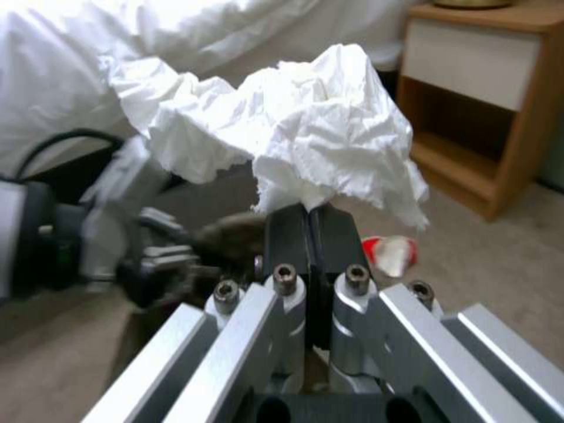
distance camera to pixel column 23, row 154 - 55.4 centimeters
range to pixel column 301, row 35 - 78.0 centimeters
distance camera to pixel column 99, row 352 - 70.6 centimeters
